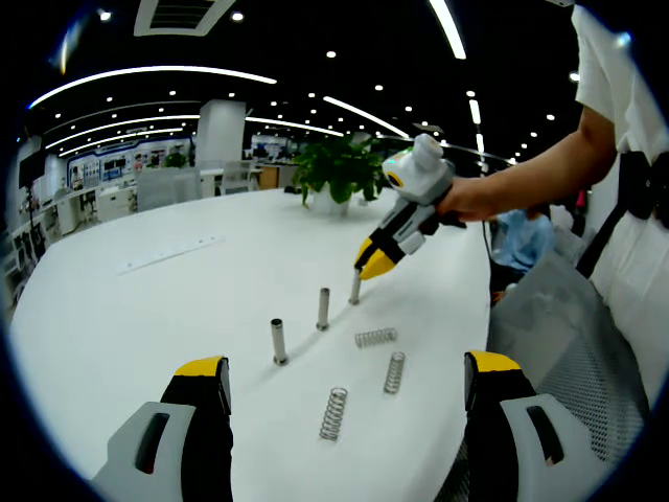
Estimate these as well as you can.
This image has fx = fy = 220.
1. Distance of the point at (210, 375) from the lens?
approx. 74 millimeters
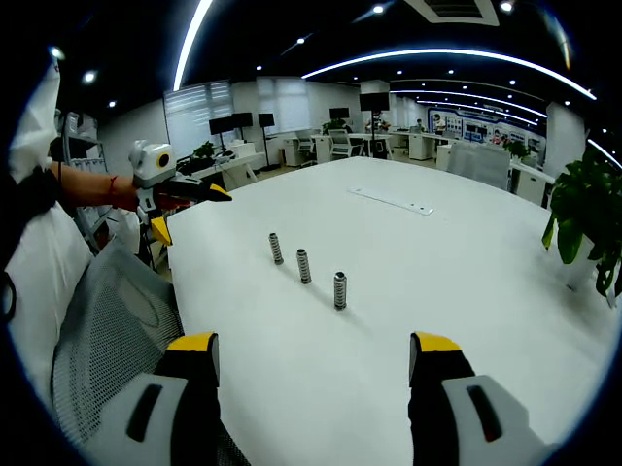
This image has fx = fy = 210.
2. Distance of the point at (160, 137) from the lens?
approx. 3049 millimeters
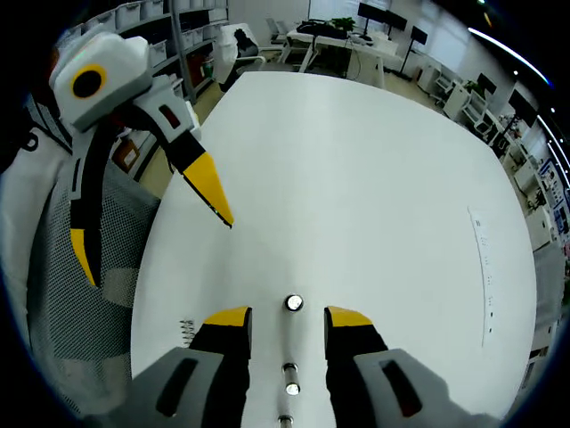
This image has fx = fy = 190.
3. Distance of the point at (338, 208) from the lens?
approx. 245 millimeters
